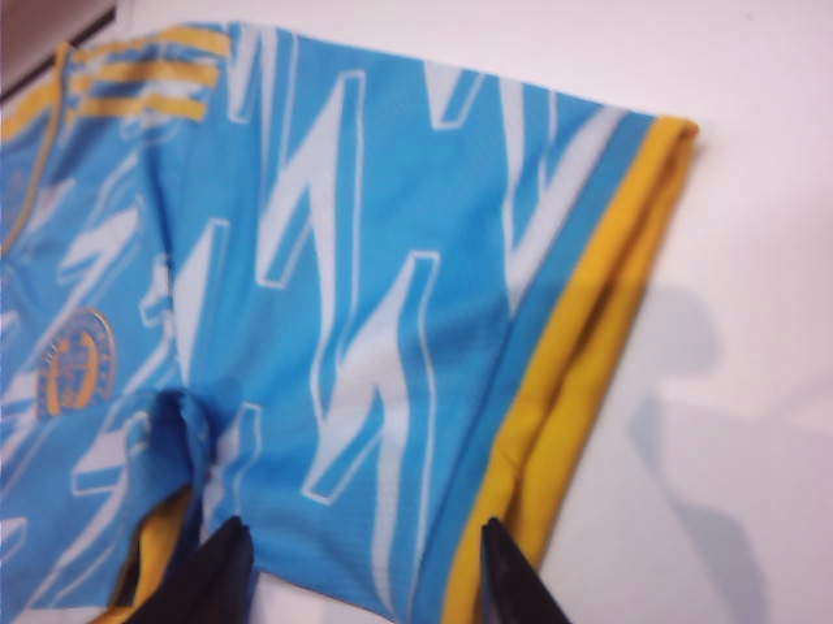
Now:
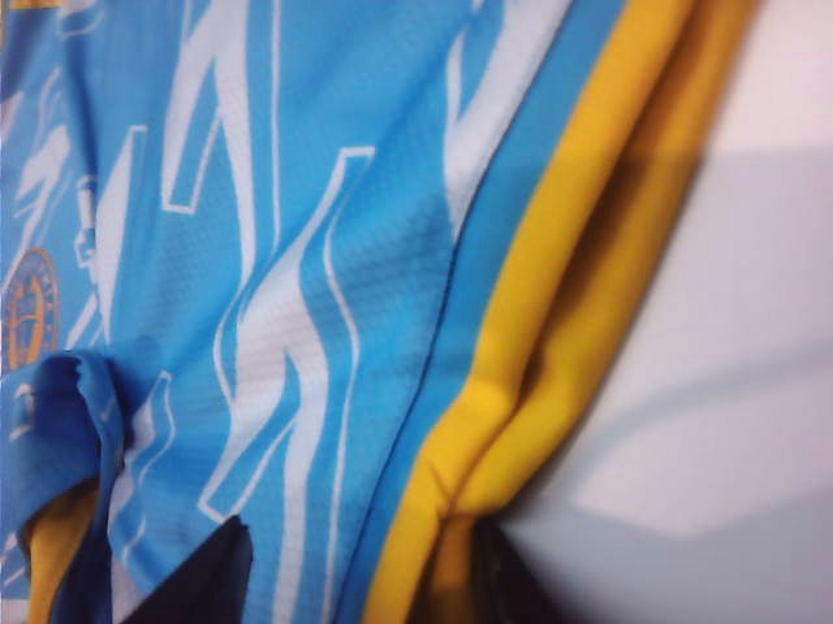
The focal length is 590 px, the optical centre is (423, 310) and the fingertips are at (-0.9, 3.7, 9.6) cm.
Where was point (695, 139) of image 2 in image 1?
[644, 276]
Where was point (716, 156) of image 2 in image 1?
[654, 286]
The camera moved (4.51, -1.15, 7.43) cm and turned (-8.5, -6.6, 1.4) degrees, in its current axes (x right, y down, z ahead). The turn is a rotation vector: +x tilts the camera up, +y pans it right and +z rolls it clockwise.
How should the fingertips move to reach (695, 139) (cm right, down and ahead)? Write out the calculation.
Match in image 1: (644, 276)
Lens distortion: small
Corrected for the turn = (644, 276) rotated by (8.5, 6.6, -1.4) degrees = (729, 176)
Disparity in y = 176 - 139 = 37 px
Pixels from centre = 176 - 310 = -134 px
Depth = (focal length * move down - pixels from centre * move ahead) / disparity = (590 * (-1.15) - (-134) * 7.43) / 37 = (-678.5 - (-995.62)) / 37 = 317.12 / 37 = 8.6 cm
Right of the camera = (x - centre x) * depth / focal length = (695 - 423) * 8.6 / 590 = 4.0 cm
Down from the camera = (y - centre y) * depth / focal length = (139 - 310) * 8.6 / 590 = -2.5 cm
From the fingertips = (right, down, depth) - fingertips = (4.0, -2.5, 8.6) - (-0.9, 3.7, 9.6) = (4.9, -6.2, -1.0) cm
Would the fingertips close on that exact spot? no
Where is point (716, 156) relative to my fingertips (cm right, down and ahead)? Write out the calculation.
Match in image 1: (654, 286)
Lens distortion: small
Corrected for the turn = (654, 286) rotated by (8.5, 6.6, -1.4) degrees = (740, 186)
Disparity in y = 186 - 156 = 30 px
Pixels from centre = 186 - 310 = -124 px
Depth = (focal length * move down - pixels from centre * move ahead) / disparity = (590 * (-1.15) - (-124) * 7.43) / 30 = (-678.5 - (-921.32)) / 30 = 242.82 / 30 = 8.1 cm
Right of the camera = (x - centre x) * depth / focal length = (716 - 423) * 8.1 / 590 = 4.0 cm
Down from the camera = (y - centre y) * depth / focal length = (156 - 310) * 8.1 / 590 = -2.1 cm
From the fingertips = (right, down, depth) - fingertips = (4.0, -2.1, 8.1) - (-0.9, 3.7, 9.6) = (4.9, -5.8, -1.5) cm
Would the fingertips close on that exact spot? no
